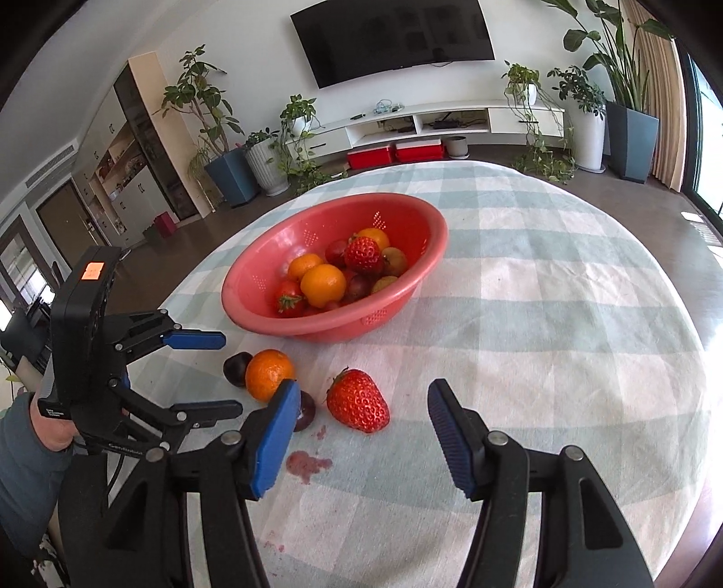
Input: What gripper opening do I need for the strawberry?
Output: The strawberry has a width of 3.2 centimetres.
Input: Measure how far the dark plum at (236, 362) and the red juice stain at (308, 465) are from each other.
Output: Between the dark plum and the red juice stain, the distance is 10.6 centimetres.
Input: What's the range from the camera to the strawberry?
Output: The camera is separated from the strawberry by 15.2 centimetres.
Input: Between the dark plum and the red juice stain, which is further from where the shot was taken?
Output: Comparing the red juice stain with the dark plum, the object at greater depth is the dark plum.
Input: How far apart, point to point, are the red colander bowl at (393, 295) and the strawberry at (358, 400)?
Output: The segment joining the red colander bowl and the strawberry has a length of 6.3 centimetres.
